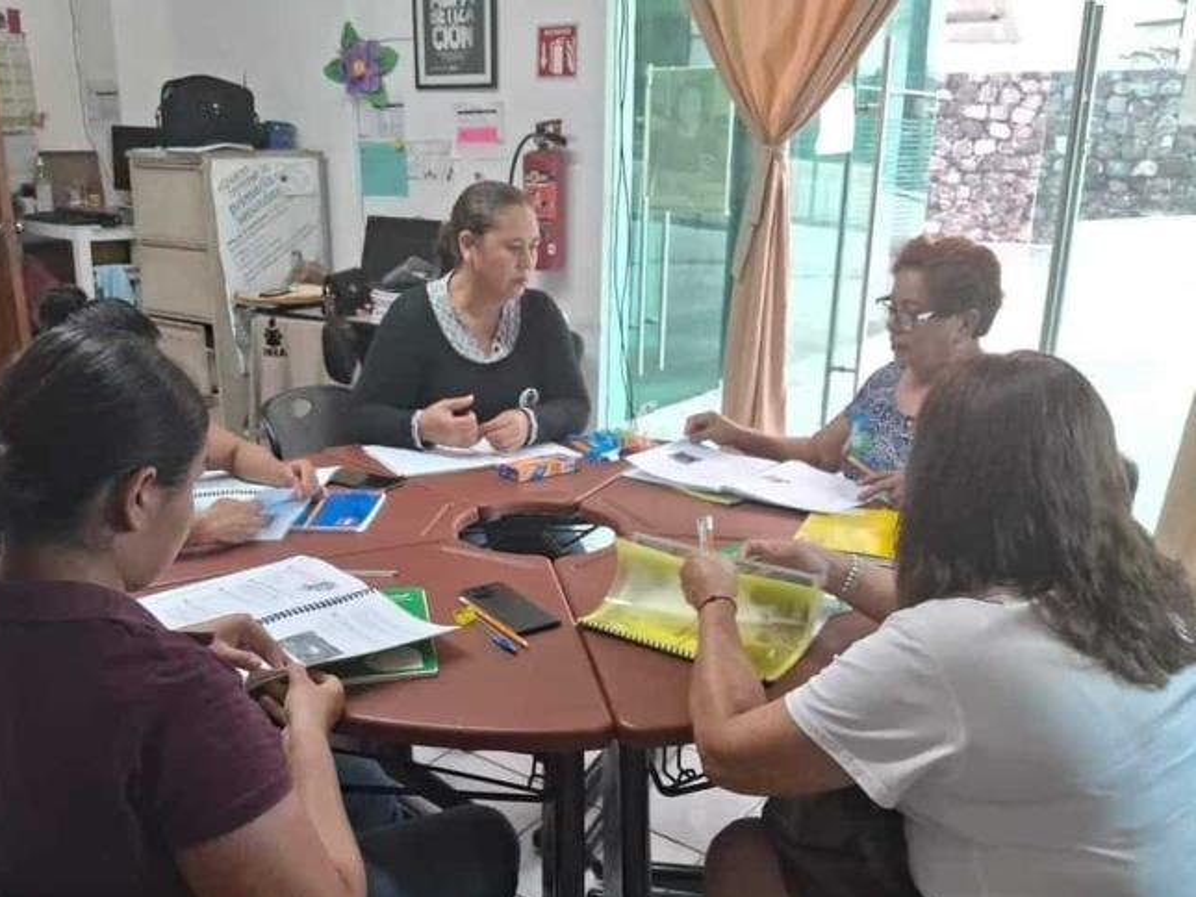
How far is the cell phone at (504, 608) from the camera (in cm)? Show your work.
Edge pixels: (461, 593), (559, 624)
Physical size parallel to the image plane ≈ 14.4 cm
Apparent size = √((559 - 461)² + (624 - 593)²) = 103 px
Focal length ≈ 1040 px
Distance = focal length · physical size / apparent size = 1040 · 14.4 / 103 = 145.4 cm
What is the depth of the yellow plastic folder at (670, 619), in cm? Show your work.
Edge pixels: (611, 580), (816, 636)
Physical size parallel to the image plane ≈ 28.4 cm
Apparent size = √((816 - 611)² + (636 - 580)²) = 213 px
Distance = focal length · physical size / apparent size = 1040 · 28.4 / 213 = 138.7 cm
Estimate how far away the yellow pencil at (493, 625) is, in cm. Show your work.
Edge pixels: (458, 598), (527, 647)
Physical size parallel to the image plane ≈ 11.4 cm
Apparent size = √((527 - 458)² + (647 - 598)²) = 85 px
Distance = focal length · physical size / apparent size = 1040 · 11.4 / 85 = 139.5 cm
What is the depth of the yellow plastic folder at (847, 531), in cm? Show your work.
Edge pixels: (801, 523), (897, 539)
Physical size parallel to the image plane ≈ 16.1 cm
Apparent size = √((897 - 801)² + (539 - 523)²) = 97 px
Distance = focal length · physical size / apparent size = 1040 · 16.1 / 97 = 172.6 cm
